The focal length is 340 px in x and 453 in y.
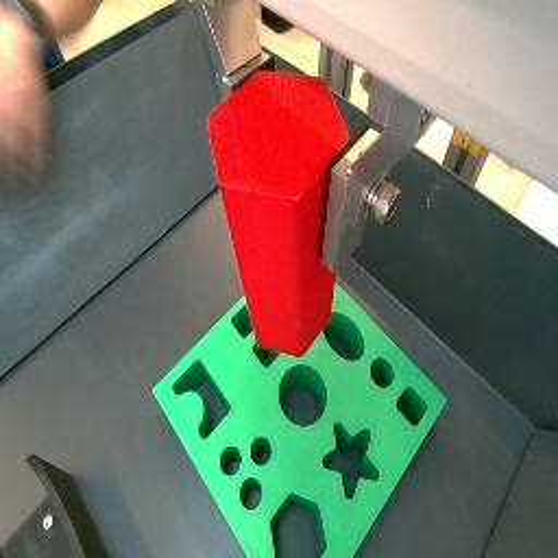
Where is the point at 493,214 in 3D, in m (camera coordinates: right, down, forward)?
(0.216, -0.047, 0.329)

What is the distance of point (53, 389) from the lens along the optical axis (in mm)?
427

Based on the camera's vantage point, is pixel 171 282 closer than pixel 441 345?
No

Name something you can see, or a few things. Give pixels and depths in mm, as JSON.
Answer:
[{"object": "peg", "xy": [280, 219], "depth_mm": 113}, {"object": "board", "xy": [240, 360], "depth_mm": 386}]

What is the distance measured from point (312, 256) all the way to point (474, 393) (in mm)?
382

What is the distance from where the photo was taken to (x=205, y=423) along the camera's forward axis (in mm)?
374

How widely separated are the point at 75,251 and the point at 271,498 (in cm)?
36.1

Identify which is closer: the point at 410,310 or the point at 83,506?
the point at 83,506

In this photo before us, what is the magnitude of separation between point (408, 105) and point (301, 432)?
0.984 feet

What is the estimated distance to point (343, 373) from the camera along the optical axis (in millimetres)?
377

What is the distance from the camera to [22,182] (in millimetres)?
423

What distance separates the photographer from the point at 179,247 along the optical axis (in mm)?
523

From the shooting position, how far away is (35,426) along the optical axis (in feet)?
1.335

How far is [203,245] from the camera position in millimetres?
523

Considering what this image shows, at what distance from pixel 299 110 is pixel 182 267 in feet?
1.345

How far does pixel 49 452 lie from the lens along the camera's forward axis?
0.394 meters

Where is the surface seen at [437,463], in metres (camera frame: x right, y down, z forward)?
(0.185, 0.156, 0.380)

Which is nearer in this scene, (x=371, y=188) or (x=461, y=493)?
(x=371, y=188)
